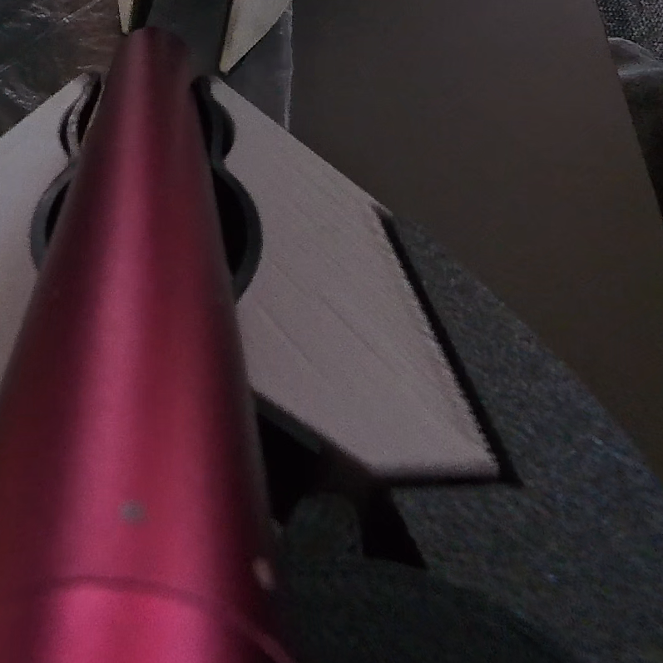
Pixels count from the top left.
Prompt: From the camera, how far is the magenta screwdriver at 121,384? Round it.
Response: About 6 cm

Prompt: Find the distance between the point at 655,271 and the camera. Round it.
Response: About 21 cm

Prompt: Depth comparison between the point at 236,653 and the point at 176,225: which is farther?
Response: The point at 176,225

Prompt: Is the camera more than 11 cm away from the point at 478,110? (yes/no)
Response: Yes

